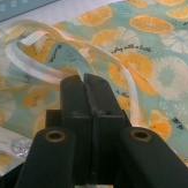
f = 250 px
<question>What distance is the spot at (96, 0) from the camera at?</question>
<answer>34.0 centimeters.</answer>
<question>Where along the depth axis is the spot at (127, 127), counting from the camera?</question>
<answer>8.2 centimeters.</answer>
<question>Range to the spot at (80, 9)?</question>
<answer>32.8 centimeters.</answer>
<question>Camera-to-spot at (151, 4) range?</question>
<answer>32.6 centimeters.</answer>
<question>Is it the spot at (120, 1) or the spot at (76, 89) that's closer to the camera?</question>
<answer>The spot at (76, 89).</answer>
<question>So how far away from us is the spot at (87, 155) in this picture?</question>
<answer>8.6 centimeters.</answer>
<question>What is the distance between the spot at (151, 4) and the spot at (87, 155), measured point to point?</question>
<answer>28.6 centimeters.</answer>
